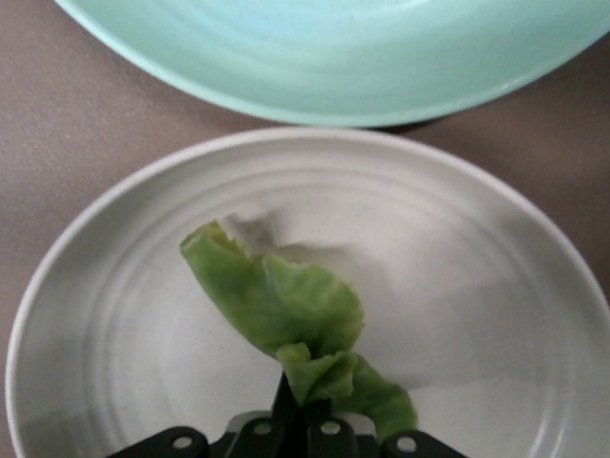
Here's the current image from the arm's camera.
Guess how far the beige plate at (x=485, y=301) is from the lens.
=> 146mm
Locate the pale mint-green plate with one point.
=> (x=355, y=18)
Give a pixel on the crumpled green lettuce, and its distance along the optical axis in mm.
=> (x=280, y=301), 143mm
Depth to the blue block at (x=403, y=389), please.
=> No blue block in view, so I can't say.
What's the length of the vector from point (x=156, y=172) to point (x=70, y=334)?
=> 67mm
